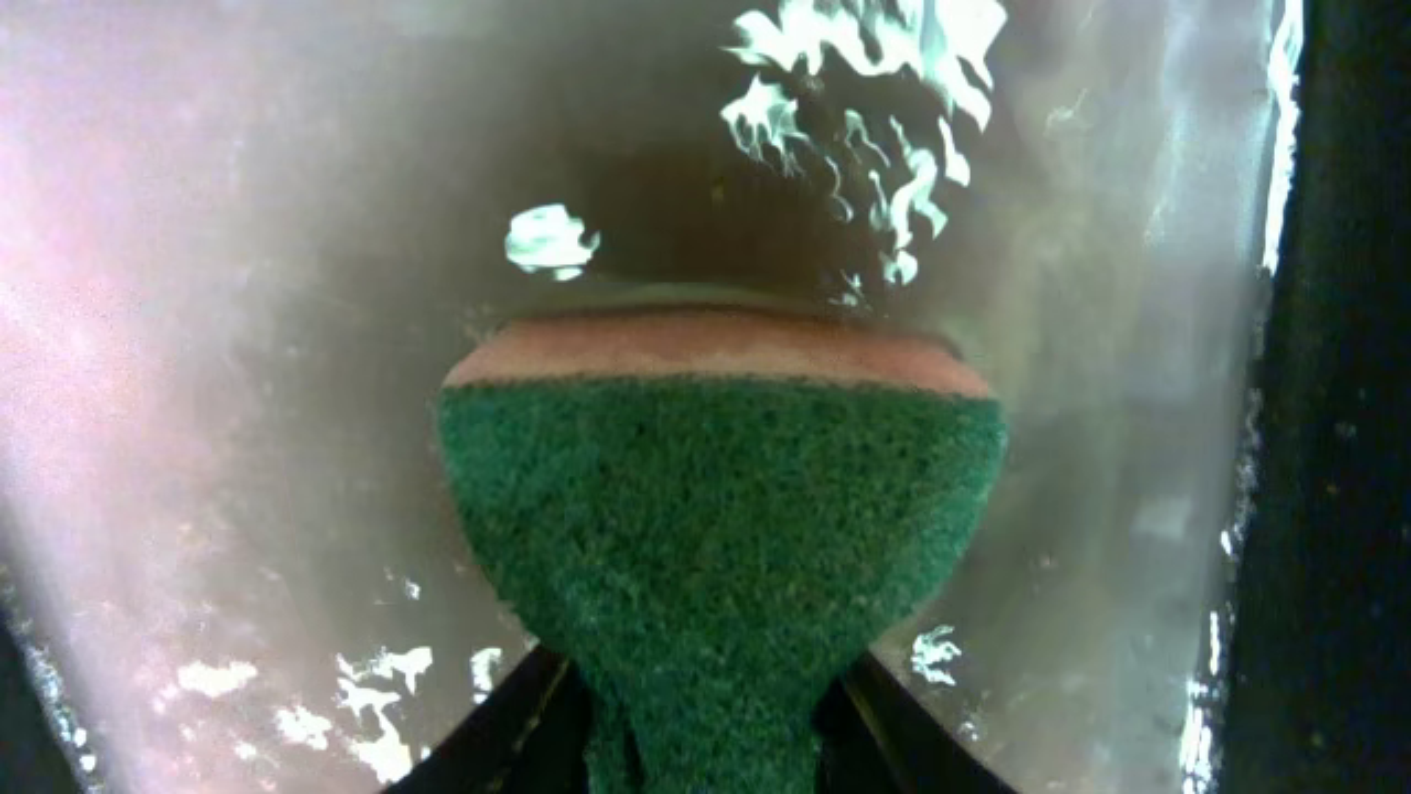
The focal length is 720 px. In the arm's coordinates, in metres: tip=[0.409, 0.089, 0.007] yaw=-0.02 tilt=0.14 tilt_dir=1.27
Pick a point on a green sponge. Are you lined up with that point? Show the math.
Green sponge: pixel (717, 508)
Where the gripper would land: (697, 656)
Offset right in the image ≈ 0.001 m
Offset up in the image ≈ 0.029 m
Image right, in the arm's axes = (cos(yaw), sin(yaw)) = (cos(-0.02), sin(-0.02)) = (1.000, -0.020)
Image up, in the arm's axes = (-sin(yaw), cos(yaw)) = (0.020, 1.000)
Move = offset right · image right + offset up · image up = 0.001 · (1.000, -0.020) + 0.029 · (0.020, 1.000) = (0.002, 0.029) m
Goal = tip + move = (0.409, 0.089) + (0.002, 0.029) = (0.411, 0.118) m
Length of the move = √(0.002² + 0.029²) = 0.029 m
Lined up (within 0.02 m)? 0.029 ≥ 0.02, so no
